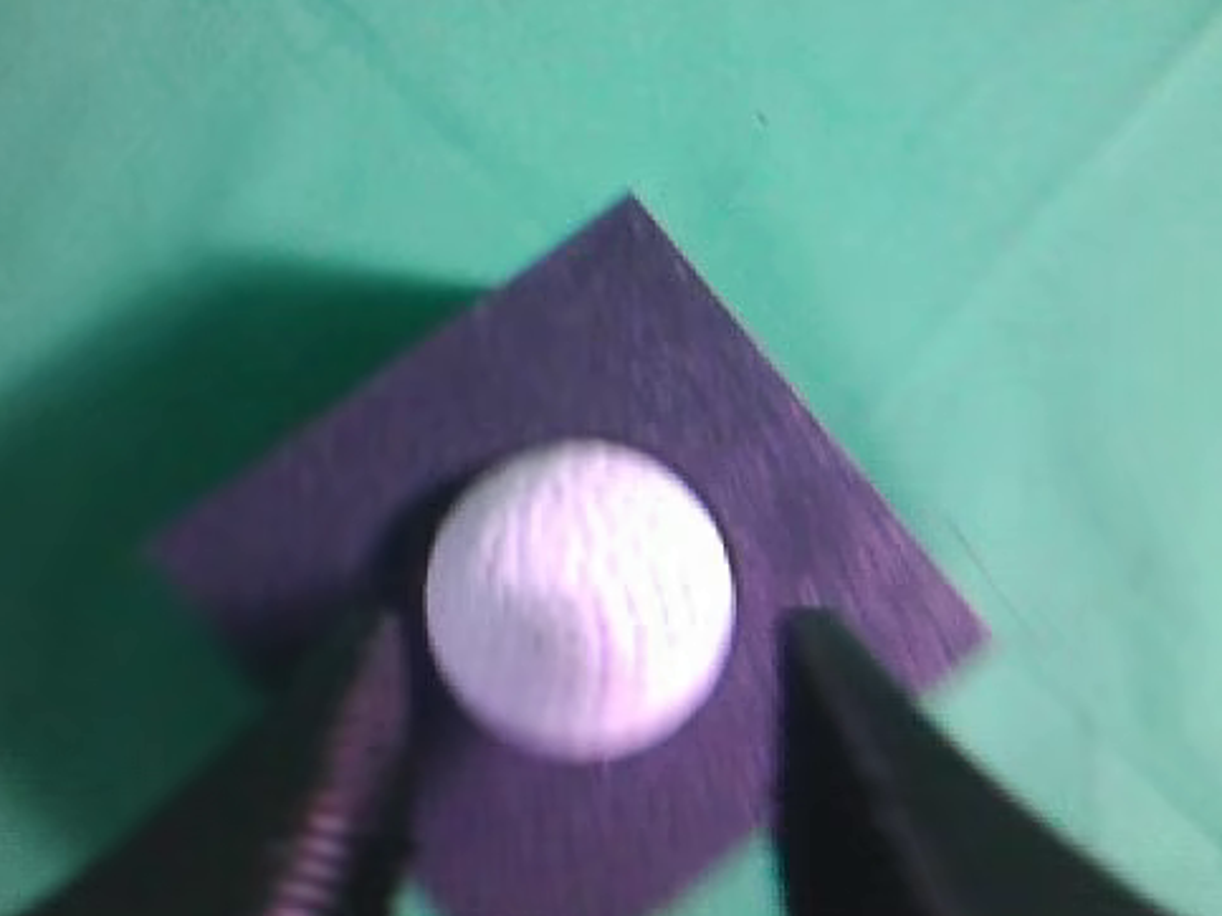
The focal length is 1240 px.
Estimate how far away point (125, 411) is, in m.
0.239
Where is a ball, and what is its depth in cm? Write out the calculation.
Position in the image: (578, 590)
Endpoints: (426, 600), (732, 600)
Apparent size = 732 - 426 = 306 px
Real size ~ 3.7 cm
Distance = focal length * real size / apparent size = 1240 * 3.7 / 306 = 15.0 cm
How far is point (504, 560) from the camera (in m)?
0.145
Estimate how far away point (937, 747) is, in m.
0.091
